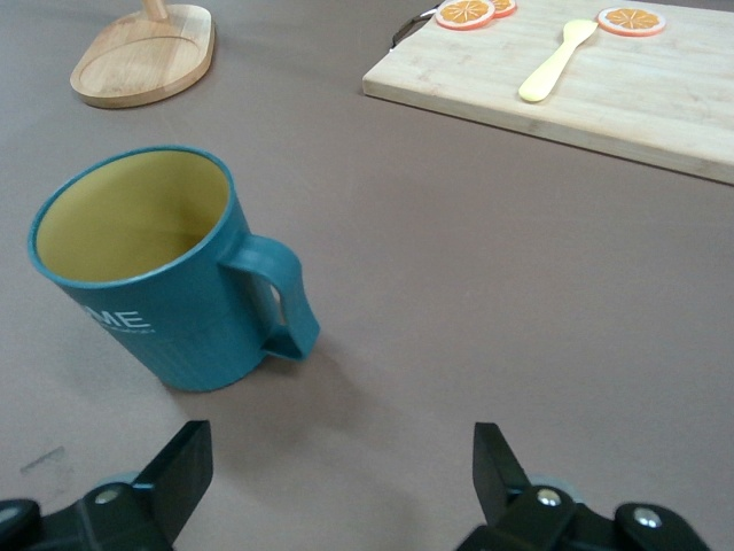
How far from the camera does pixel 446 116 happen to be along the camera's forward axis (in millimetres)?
373

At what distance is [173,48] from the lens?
0.47 meters

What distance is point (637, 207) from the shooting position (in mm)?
293

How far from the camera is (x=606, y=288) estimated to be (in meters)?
0.25

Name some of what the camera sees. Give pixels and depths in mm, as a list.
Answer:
- cup [161,269]: 158 mm

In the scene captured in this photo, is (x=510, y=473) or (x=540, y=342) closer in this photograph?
(x=510, y=473)

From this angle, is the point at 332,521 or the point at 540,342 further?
the point at 540,342

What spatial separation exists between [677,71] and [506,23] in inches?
6.37

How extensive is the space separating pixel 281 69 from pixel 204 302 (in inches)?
13.54

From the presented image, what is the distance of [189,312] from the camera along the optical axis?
0.18 metres

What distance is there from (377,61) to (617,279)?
313 mm

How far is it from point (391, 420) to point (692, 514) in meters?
0.13

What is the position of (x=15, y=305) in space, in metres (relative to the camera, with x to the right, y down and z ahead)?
(-0.225, 0.016, 0.279)

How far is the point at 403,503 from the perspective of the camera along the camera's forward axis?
0.633 feet

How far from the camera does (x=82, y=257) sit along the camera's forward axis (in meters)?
0.20

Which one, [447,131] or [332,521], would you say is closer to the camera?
[332,521]

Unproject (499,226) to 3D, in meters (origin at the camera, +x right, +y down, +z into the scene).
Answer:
(0.084, -0.035, 0.291)

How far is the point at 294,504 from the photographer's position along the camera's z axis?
19.6 centimetres
